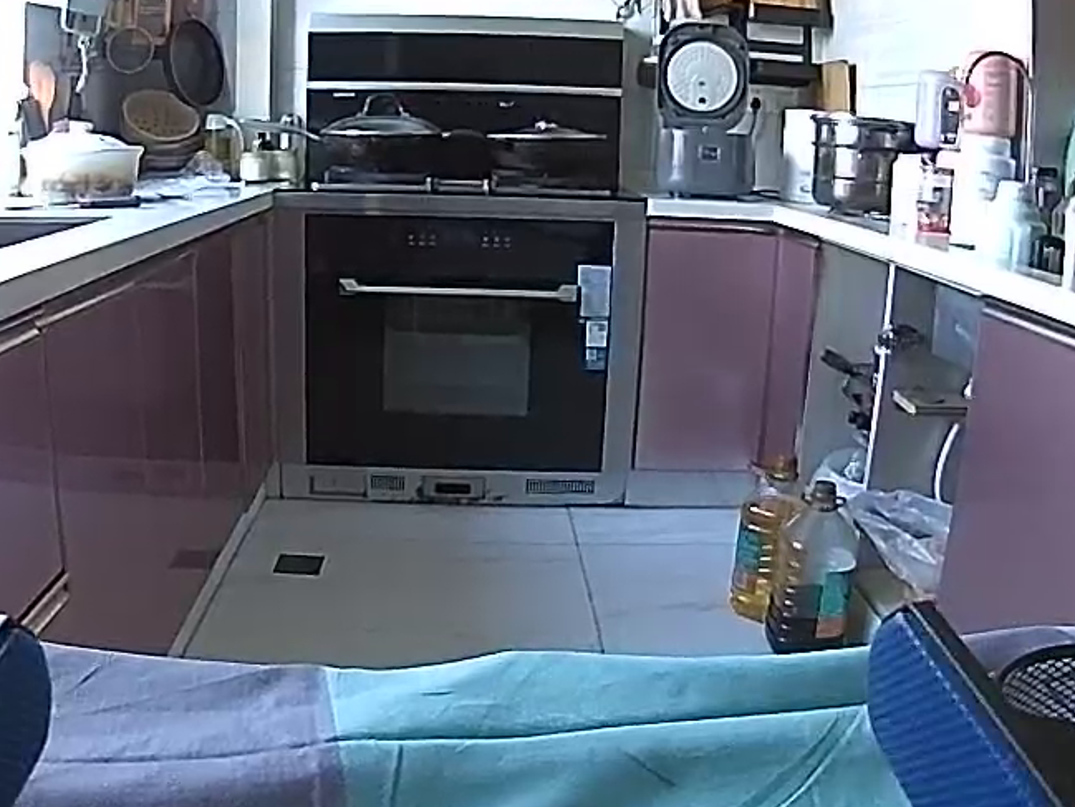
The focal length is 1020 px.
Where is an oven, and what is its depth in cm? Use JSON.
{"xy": [467, 332], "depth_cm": 254.4}
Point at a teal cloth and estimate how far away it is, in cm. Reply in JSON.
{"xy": [542, 789], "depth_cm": 33.6}
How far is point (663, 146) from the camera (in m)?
2.663
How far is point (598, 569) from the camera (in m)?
2.252
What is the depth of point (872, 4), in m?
2.535
